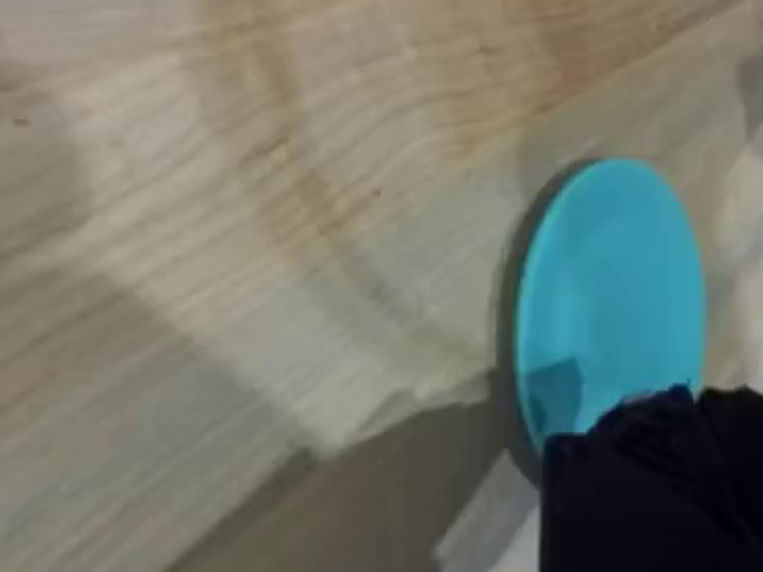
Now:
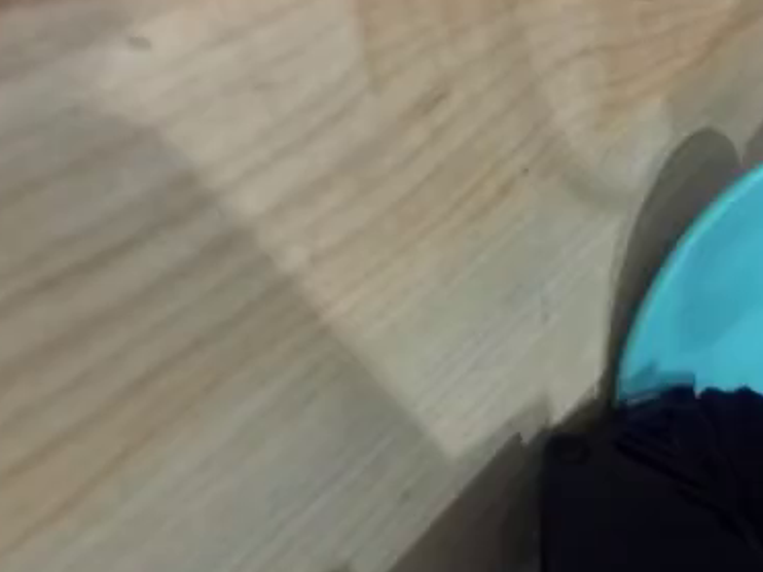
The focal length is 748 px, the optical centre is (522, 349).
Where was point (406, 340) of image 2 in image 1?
[272, 320]
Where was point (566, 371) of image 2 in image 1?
[456, 352]
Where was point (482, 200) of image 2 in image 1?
[334, 215]
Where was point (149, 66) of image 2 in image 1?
[31, 136]
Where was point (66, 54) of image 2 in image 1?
out of view
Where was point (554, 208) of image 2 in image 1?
[415, 221]
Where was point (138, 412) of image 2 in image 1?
[42, 357]
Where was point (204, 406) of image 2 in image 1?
[94, 357]
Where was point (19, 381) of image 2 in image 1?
out of view
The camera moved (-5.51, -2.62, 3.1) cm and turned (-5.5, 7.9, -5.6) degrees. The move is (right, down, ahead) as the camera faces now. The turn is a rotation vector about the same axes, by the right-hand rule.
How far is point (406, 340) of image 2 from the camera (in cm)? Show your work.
In image 1: (272, 320)
Lens distortion: small
Corrected for the turn = (272, 320) rotated by (5.5, -7.9, 5.6) degrees = (156, 212)
Parallax in x = 156 − 406 = -250 px
Pixels from centre = 156 − 522 = -366 px
Depth = (focal length × move right − pixels from centre × move ahead) ÷ parallax = (748 × (-5.51) − (-366) × 3.1) ÷ (-250) = (-4121.48 − (-1134.6)) ÷ (-250) = -2986.88 ÷ (-250) = 11.9 cm
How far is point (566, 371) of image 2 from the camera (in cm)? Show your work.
In image 1: (456, 352)
Lens distortion: small
Corrected for the turn = (456, 352) rotated by (5.5, -7.9, 5.6) degrees = (353, 267)
Parallax in x = 353 − 566 = -213 px
Pixels from centre = 353 − 522 = -169 px
Depth = (focal length × move right − pixels from centre × move ahead) ÷ parallax = (748 × (-5.51) − (-169) × 3.1) ÷ (-213) = (-4121.48 − (-523.9)) ÷ (-213) = -3597.58 ÷ (-213) = 16.9 cm
